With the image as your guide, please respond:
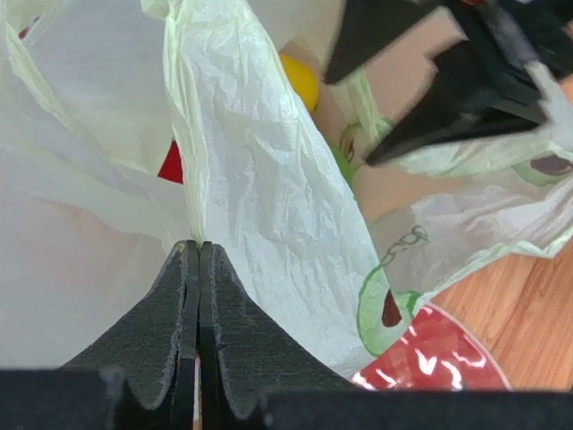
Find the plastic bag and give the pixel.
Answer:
(71, 92)

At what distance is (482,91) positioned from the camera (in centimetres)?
21.8

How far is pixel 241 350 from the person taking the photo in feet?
0.285

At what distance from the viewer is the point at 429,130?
0.265 m

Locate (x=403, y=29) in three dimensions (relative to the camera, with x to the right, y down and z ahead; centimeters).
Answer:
(5.0, -8.1, 27.4)

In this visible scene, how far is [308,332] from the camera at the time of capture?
0.572 feet

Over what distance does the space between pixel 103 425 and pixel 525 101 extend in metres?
0.222

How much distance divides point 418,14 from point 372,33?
21mm

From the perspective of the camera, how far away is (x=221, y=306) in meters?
0.105

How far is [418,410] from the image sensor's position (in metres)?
0.035

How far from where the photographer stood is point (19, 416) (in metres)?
0.031

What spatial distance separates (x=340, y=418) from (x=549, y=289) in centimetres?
52.7

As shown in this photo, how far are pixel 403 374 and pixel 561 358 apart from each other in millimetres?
146

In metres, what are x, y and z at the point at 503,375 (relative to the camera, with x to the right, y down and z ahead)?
(0.150, 0.112, 0.465)

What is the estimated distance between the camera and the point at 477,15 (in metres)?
0.206
